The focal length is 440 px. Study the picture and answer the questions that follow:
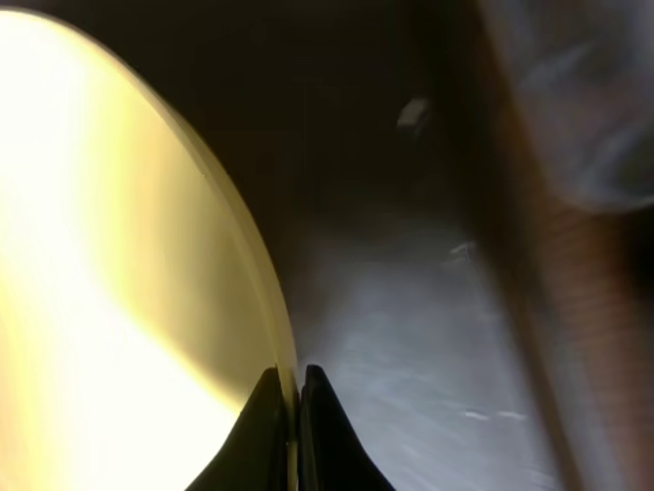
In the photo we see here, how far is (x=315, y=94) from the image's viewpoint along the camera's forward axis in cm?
15.8

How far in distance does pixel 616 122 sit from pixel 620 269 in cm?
4.6

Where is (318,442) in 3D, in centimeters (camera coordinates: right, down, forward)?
(-0.1, 3.0, 6.7)

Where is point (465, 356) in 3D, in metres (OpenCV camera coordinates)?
(0.048, 0.039, 0.159)

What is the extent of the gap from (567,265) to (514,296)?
1.9cm

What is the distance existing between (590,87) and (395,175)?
0.208 feet

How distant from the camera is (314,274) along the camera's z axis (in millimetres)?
165

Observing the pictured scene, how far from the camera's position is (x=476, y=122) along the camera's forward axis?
15.1 centimetres

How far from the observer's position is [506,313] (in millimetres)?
155

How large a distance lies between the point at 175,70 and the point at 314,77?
5.5 centimetres

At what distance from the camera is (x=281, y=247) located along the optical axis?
0.17 meters

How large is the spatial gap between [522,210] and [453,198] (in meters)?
0.02

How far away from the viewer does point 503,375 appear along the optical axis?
157 millimetres

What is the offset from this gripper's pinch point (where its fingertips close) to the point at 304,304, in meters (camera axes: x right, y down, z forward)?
(0.000, -0.012, 0.073)

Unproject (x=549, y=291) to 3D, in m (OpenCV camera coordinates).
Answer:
(0.073, 0.015, 0.152)

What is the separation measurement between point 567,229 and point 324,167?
3.24 inches

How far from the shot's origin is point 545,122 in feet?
0.48

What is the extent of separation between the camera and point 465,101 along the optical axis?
0.494ft

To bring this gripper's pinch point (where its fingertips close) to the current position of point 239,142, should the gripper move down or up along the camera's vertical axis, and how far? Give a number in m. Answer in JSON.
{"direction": "up", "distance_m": 0.073}

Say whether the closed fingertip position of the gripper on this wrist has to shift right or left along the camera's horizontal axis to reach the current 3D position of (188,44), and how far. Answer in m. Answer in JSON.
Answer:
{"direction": "left", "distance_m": 0.044}

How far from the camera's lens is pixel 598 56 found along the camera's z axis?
0.14m

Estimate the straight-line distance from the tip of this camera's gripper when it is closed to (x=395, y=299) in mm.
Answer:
76
